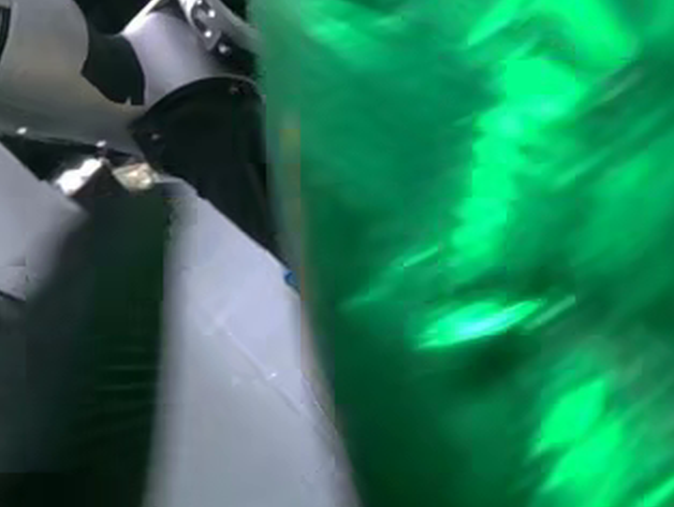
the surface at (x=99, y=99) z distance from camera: 36.5 cm.
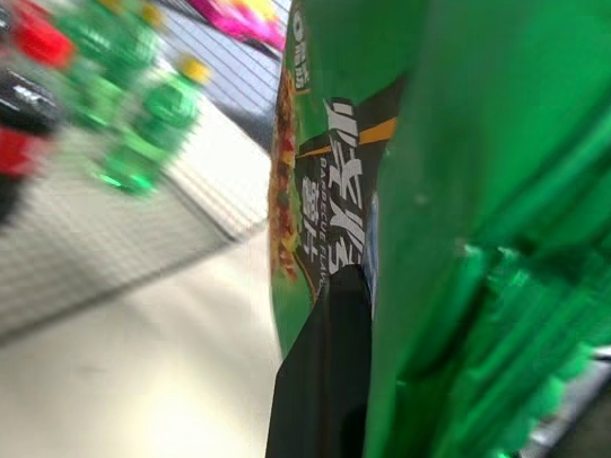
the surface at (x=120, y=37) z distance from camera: 45.4 cm.
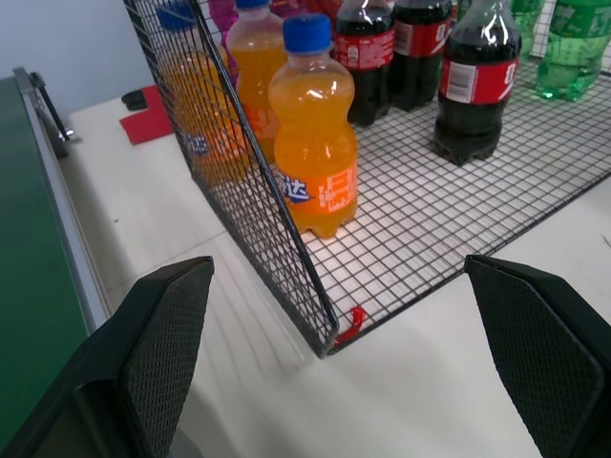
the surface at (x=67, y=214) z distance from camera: 25.5 cm.
